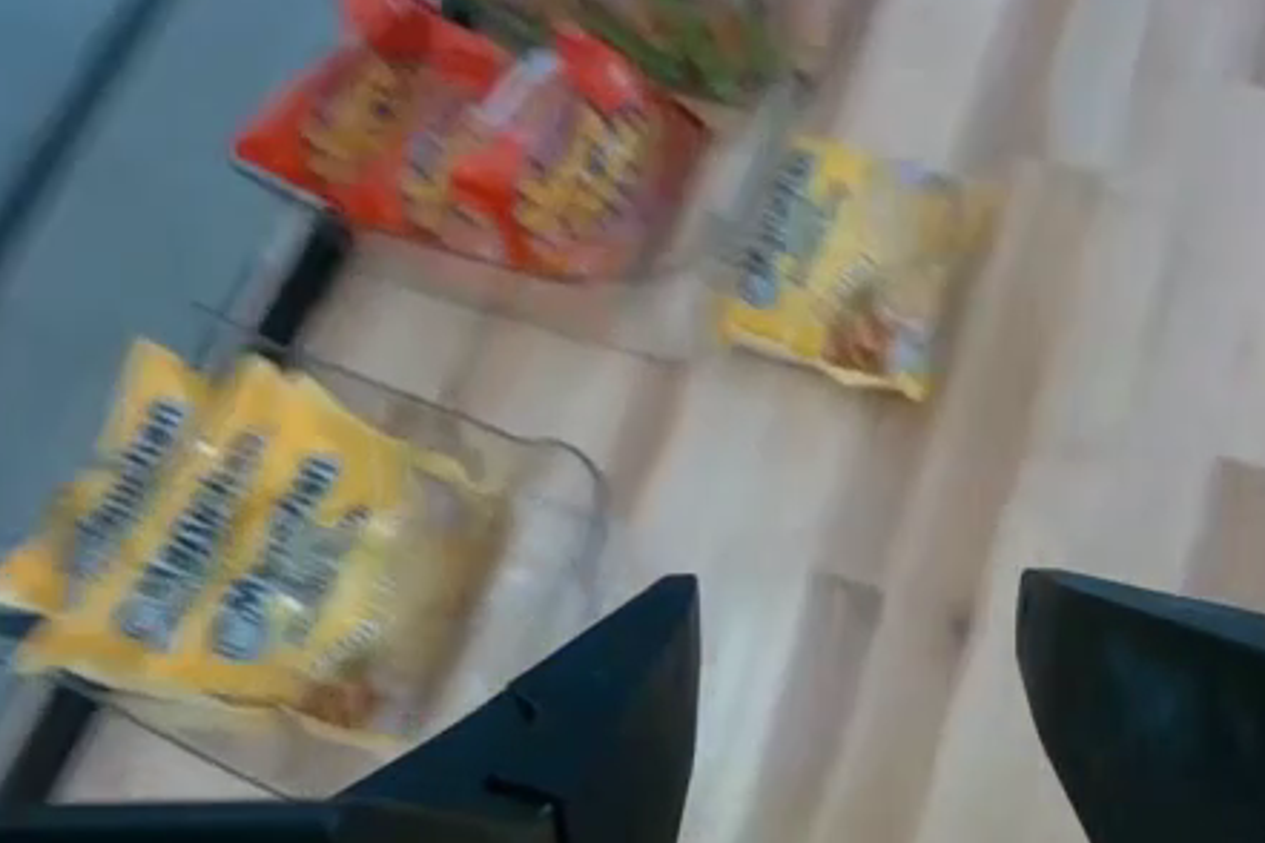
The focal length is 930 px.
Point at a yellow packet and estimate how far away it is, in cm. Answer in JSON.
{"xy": [861, 245], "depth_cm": 46.7}
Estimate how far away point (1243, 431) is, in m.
0.460
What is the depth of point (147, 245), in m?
1.547
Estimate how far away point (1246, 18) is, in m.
0.544
